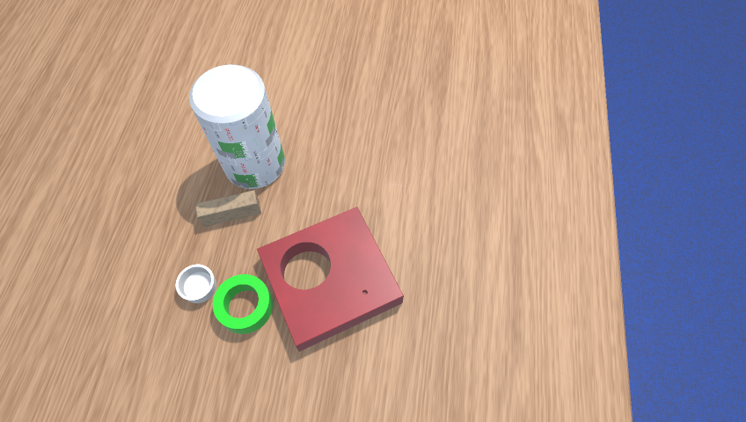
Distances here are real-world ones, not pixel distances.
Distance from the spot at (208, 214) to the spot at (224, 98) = 121 millimetres
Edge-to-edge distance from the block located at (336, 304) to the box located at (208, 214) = 46 millimetres
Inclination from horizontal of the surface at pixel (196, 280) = 0°
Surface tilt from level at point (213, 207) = 1°
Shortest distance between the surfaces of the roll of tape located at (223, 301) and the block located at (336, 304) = 4 millimetres
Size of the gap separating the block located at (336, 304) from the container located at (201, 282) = 46 millimetres
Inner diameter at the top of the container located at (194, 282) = 30 millimetres
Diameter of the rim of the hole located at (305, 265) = 47 millimetres
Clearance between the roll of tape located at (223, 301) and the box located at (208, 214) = 68 millimetres
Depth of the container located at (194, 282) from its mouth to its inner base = 11 millimetres
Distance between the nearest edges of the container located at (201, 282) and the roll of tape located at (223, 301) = 7 millimetres
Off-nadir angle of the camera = 27°
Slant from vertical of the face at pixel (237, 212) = 1°
